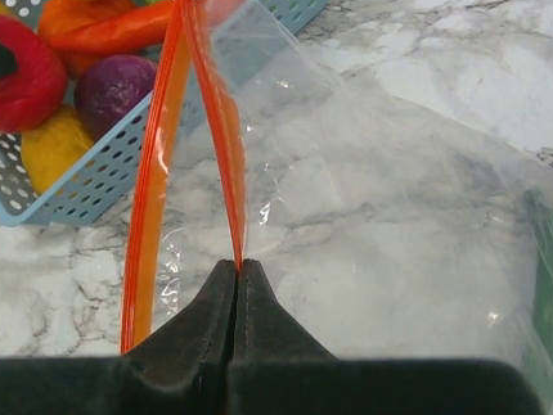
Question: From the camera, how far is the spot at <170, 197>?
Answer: About 40.1 cm

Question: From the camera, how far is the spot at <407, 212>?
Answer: About 35.5 cm

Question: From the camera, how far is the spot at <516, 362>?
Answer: About 32.3 cm

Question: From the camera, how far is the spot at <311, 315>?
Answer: About 35.9 cm

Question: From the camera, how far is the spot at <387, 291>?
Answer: About 34.9 cm

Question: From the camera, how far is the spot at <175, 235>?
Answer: About 39.5 cm

